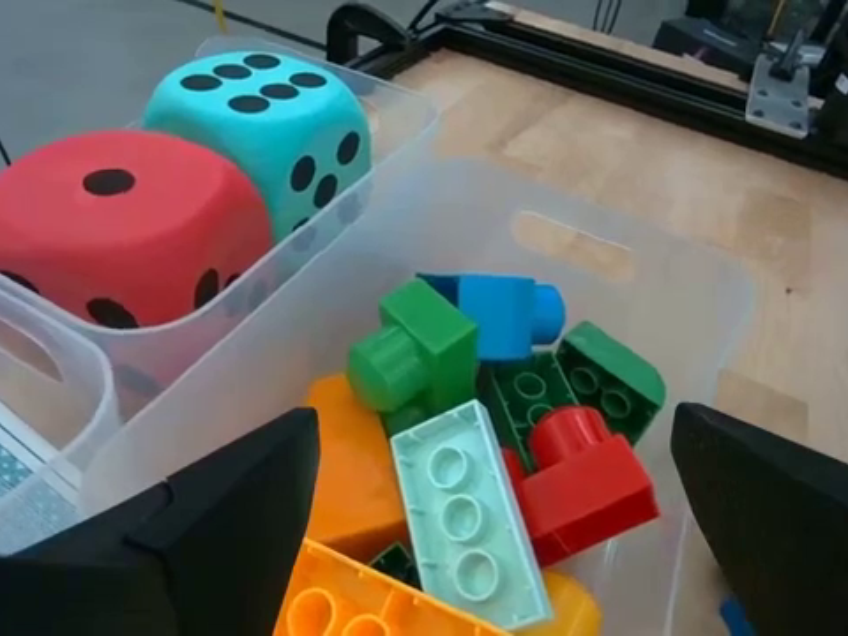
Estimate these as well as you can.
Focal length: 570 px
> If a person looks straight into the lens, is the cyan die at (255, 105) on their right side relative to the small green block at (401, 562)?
Yes
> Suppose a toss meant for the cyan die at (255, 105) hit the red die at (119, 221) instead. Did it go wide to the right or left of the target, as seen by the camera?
Left
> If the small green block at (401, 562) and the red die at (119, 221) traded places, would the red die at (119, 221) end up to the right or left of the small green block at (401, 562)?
Right
